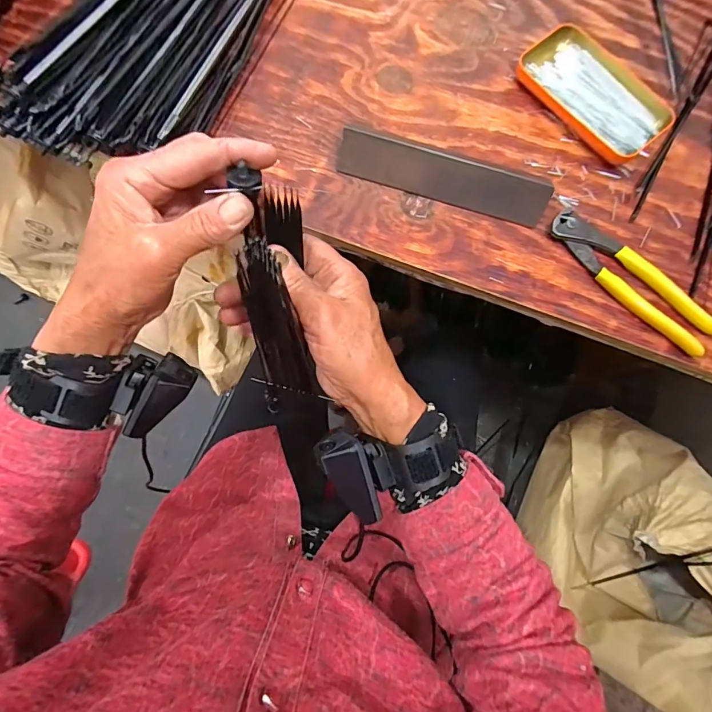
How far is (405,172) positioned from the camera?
38.1 cm

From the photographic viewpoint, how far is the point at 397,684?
0.265 meters

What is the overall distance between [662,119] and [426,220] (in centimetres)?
23.7

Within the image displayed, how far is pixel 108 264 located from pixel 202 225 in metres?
0.054

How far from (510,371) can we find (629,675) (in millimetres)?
641

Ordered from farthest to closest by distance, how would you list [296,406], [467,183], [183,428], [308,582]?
1. [183,428]
2. [296,406]
3. [467,183]
4. [308,582]

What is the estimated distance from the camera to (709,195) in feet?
1.267

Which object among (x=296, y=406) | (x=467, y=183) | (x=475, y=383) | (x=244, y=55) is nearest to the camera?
(x=467, y=183)

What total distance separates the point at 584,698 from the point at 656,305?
0.302 metres

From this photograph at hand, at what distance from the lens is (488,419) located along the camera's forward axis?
1112 millimetres

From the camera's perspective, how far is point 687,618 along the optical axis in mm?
675

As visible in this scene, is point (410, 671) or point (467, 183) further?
point (467, 183)

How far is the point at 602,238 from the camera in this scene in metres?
0.371

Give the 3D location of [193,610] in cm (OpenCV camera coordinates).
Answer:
(-11.1, 17.3, 28.4)

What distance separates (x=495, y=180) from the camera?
0.374 m

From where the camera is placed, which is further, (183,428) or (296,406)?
(183,428)

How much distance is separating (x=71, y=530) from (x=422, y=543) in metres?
0.259

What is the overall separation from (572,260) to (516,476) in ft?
2.736

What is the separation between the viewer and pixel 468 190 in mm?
381

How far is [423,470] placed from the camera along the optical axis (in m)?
0.272

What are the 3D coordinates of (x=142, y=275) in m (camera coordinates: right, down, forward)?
(-0.115, -0.043, 0.223)

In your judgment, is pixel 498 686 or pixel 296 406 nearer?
pixel 498 686

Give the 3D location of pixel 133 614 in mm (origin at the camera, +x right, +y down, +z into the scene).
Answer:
(-141, 164, 263)
